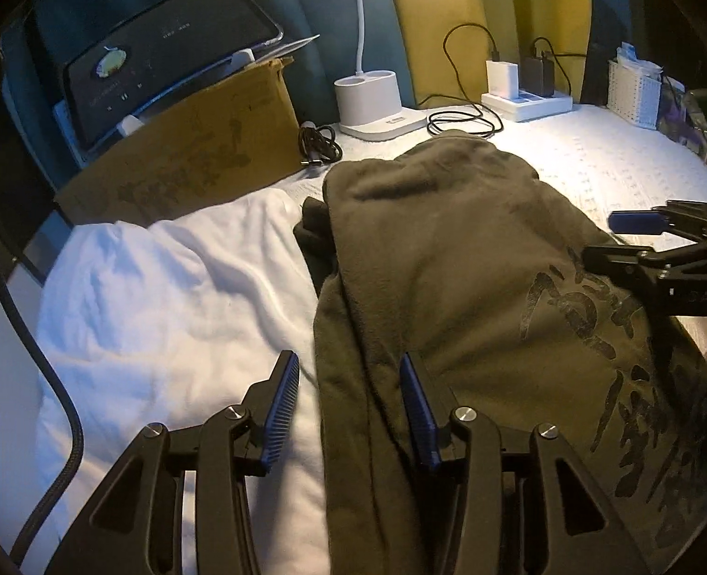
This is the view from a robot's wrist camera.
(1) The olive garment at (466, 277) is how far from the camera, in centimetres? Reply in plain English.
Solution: The camera is 13.5 centimeters from the olive garment at (466, 277).
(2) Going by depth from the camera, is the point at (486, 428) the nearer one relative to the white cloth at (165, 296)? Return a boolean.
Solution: true
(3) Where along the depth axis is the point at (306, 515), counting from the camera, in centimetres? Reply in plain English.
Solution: I'd say 8.4 centimeters.
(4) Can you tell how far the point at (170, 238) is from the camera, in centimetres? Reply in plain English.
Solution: Estimated at 18.0 centimeters.
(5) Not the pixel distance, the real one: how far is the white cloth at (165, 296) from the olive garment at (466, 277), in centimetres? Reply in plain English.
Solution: Looks like 17.7 centimeters.
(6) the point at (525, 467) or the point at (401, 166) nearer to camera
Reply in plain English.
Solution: The point at (525, 467) is closer.
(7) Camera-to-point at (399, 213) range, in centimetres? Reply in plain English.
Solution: Looks like 16.5 centimeters.
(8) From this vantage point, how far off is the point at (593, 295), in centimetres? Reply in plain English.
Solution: Around 11.5 centimeters.
